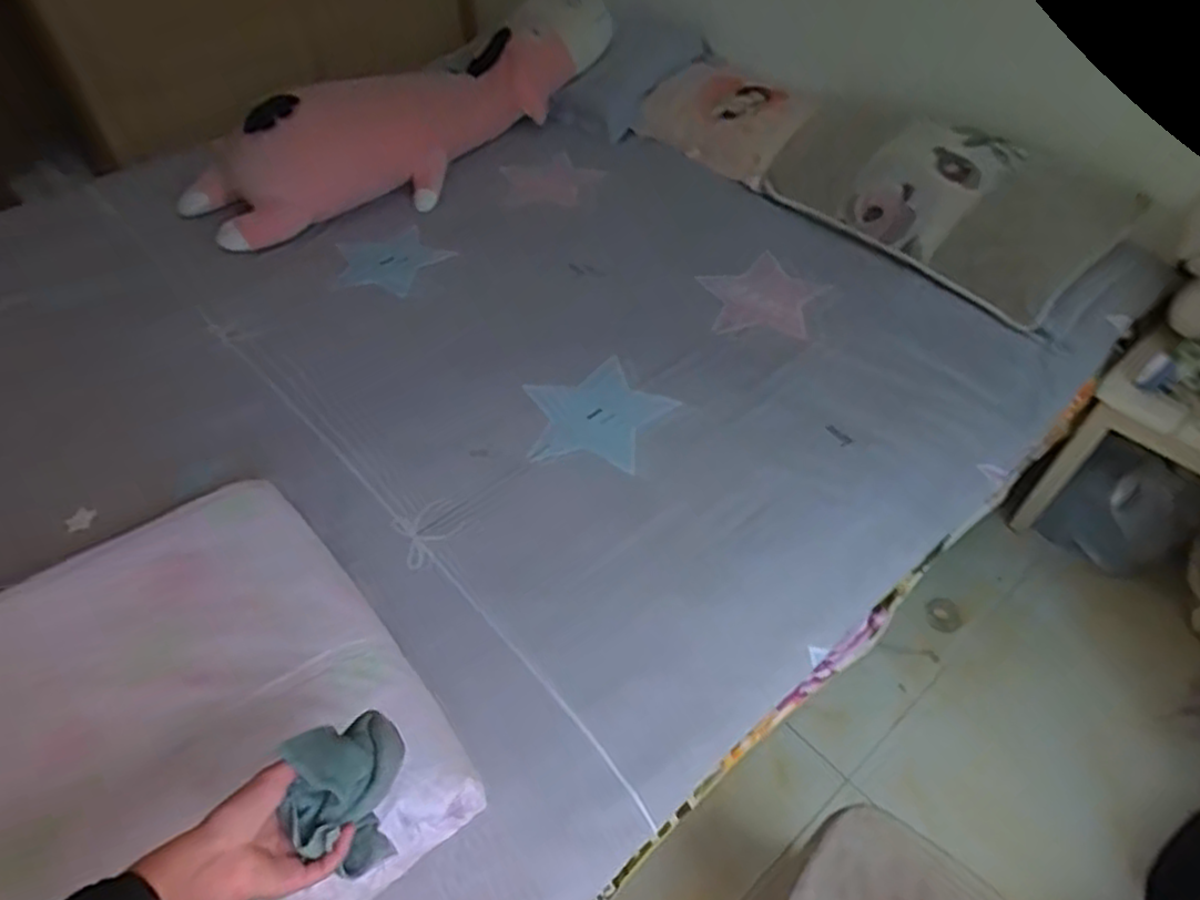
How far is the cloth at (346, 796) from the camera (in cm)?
53.0
